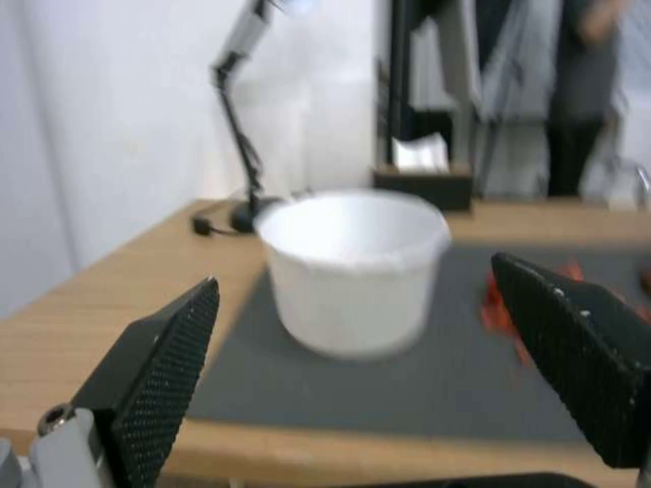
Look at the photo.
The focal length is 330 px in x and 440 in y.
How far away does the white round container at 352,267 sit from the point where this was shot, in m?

0.307

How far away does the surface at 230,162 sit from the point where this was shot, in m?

0.891

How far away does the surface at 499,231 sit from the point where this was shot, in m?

0.659

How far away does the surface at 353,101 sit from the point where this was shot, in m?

0.811

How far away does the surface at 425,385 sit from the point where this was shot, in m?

0.321

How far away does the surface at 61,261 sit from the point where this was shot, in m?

0.969

